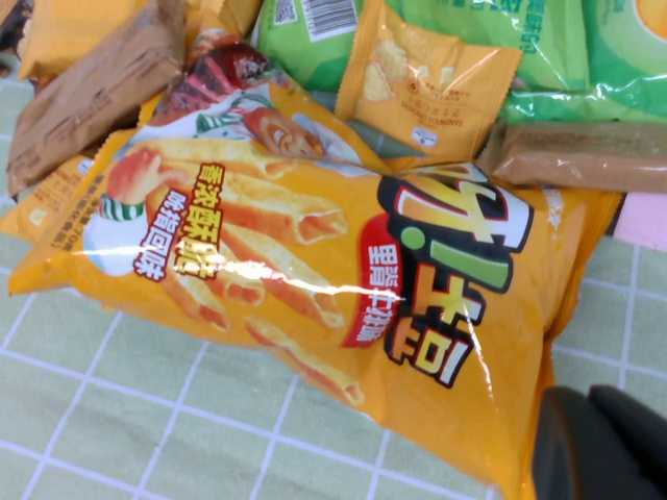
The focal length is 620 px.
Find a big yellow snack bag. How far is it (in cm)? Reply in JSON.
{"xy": [302, 250], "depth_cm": 23.9}
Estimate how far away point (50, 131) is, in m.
0.326
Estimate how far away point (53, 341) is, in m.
0.328
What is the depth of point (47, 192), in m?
0.326
